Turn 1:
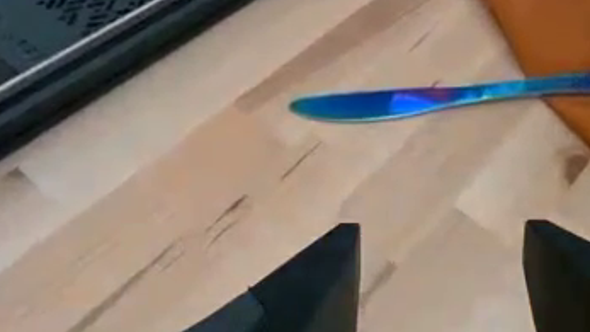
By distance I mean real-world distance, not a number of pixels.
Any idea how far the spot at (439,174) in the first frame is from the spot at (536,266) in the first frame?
20.4cm
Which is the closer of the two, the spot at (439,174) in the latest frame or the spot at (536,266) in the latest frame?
the spot at (536,266) in the latest frame
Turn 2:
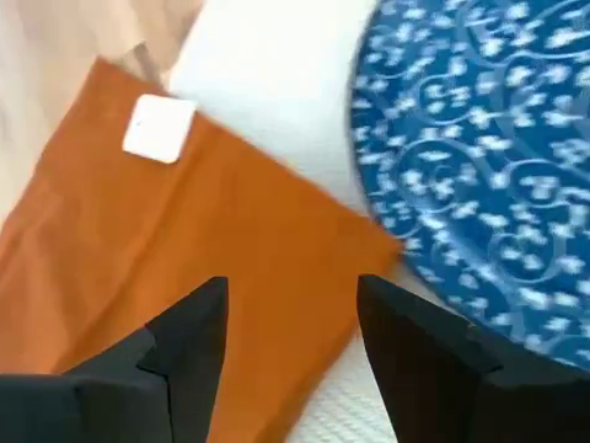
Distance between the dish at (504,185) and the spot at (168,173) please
16.3cm
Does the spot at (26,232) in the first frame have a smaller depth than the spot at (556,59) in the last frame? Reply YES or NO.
NO
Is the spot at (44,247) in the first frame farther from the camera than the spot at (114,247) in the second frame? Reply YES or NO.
YES
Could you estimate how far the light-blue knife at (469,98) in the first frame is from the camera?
32.1cm
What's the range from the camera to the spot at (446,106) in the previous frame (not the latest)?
31.8cm
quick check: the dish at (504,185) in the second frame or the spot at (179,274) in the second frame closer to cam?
the dish at (504,185) in the second frame
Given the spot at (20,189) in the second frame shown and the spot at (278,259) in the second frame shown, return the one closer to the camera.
the spot at (278,259) in the second frame shown
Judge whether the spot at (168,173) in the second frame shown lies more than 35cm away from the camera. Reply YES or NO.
NO
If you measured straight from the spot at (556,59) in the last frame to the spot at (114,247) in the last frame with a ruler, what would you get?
23.1cm
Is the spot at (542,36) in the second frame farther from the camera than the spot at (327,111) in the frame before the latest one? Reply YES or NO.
NO
